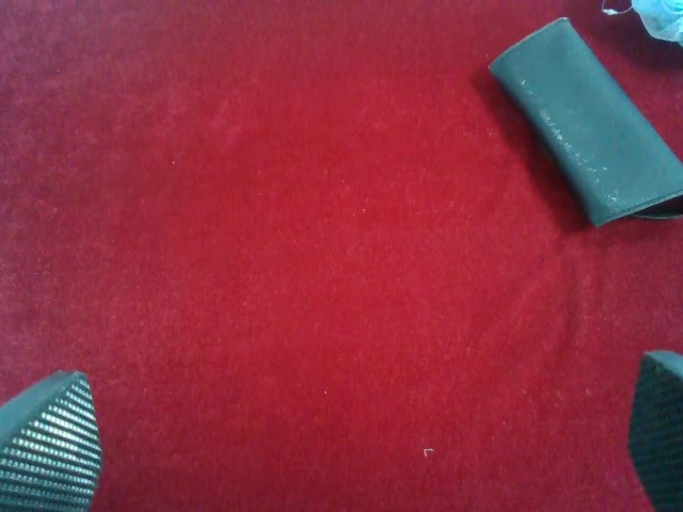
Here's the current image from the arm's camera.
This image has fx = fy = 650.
> Which one's further back, the point at (243, 209) or the point at (543, 21)? Answer in a sentence.
The point at (543, 21) is farther.
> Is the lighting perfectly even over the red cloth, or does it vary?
It varies, with some areas of the cloth looking brighter and others darker.
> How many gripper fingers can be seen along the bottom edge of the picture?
Two gripper fingers are visible, one in each bottom corner.
> What's the camera's distance to the wallet seen at (587, 121)? Give it in mm. Tell me briefly.
445 millimetres or so.
> how far away is the point at (347, 137) from the camera in this shot
Give it in mm. Answer in a sentence.
That's 484 millimetres.
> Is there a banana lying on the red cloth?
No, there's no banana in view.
> How far apart are the point at (243, 209) and the wallet seen at (587, 121) in real space, point to point? Give it in mm. Tell me briefly.
Around 241 millimetres.
